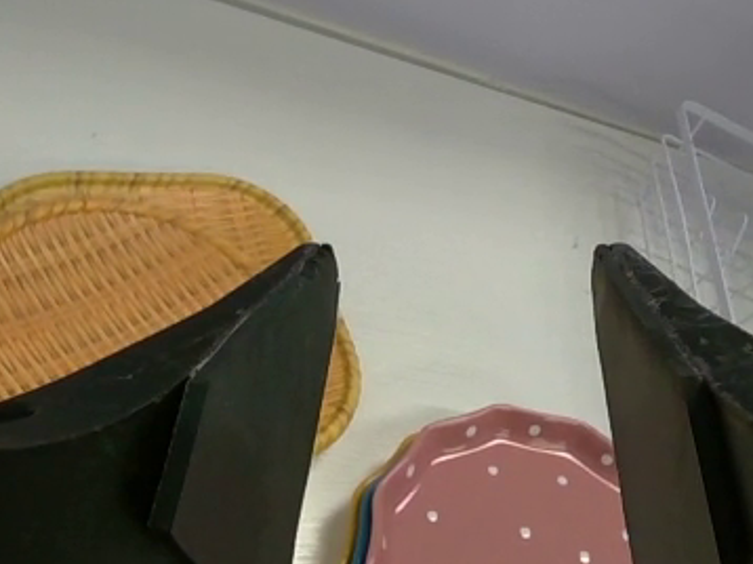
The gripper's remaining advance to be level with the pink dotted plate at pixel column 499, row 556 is 3.0 centimeters.
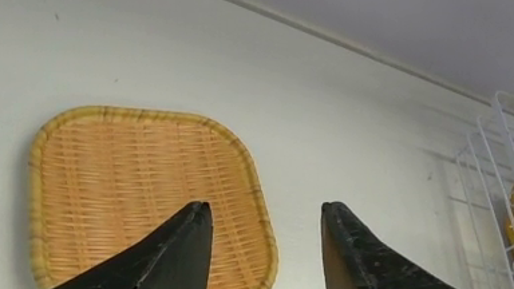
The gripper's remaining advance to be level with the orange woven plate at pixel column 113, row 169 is 18.4 centimeters.
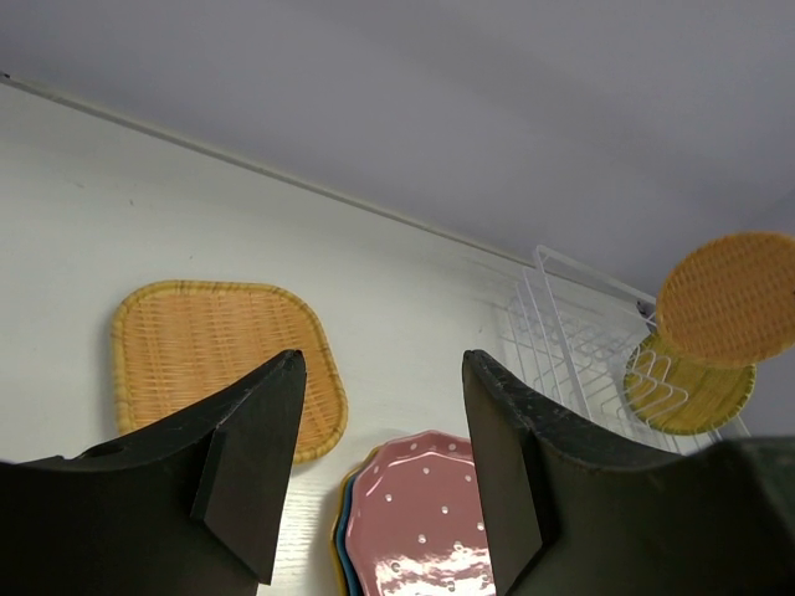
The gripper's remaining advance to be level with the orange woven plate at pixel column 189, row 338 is 17.4 centimeters.
